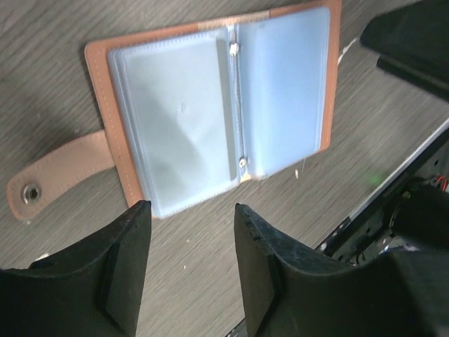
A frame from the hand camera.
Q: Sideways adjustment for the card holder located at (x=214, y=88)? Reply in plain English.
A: Should be 0.012 m right.
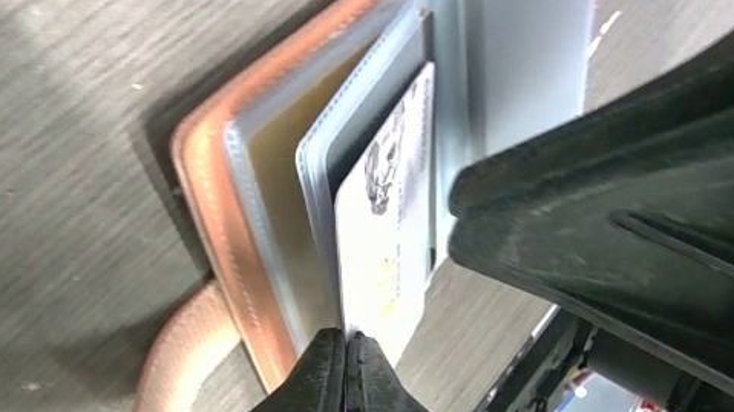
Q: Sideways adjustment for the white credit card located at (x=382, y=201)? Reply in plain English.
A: Should be 0.009 m right.
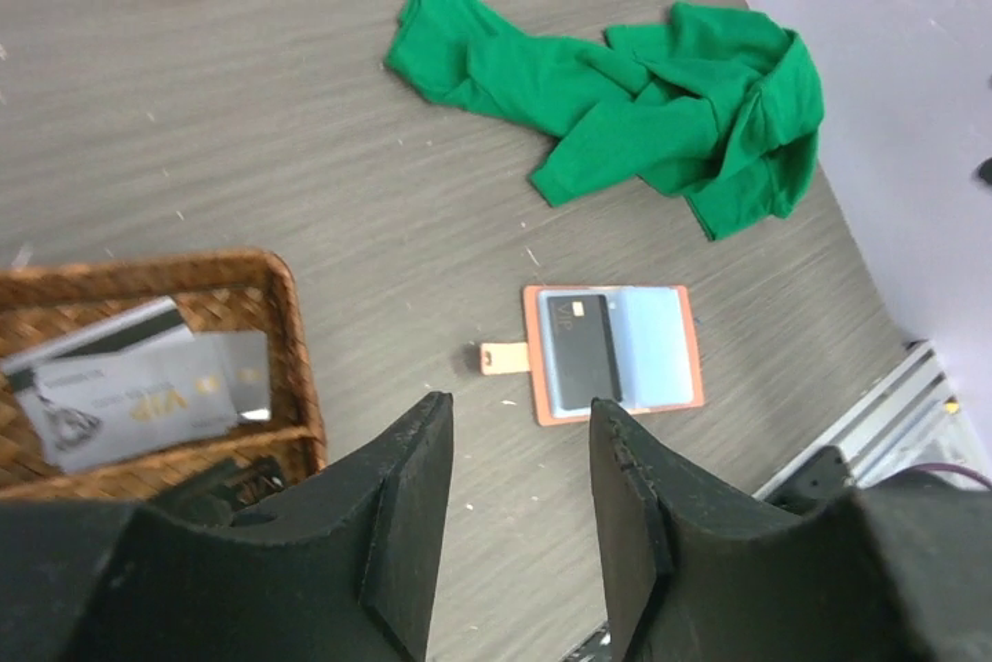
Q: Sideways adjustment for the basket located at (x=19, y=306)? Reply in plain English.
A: Should be 0.261 m left.
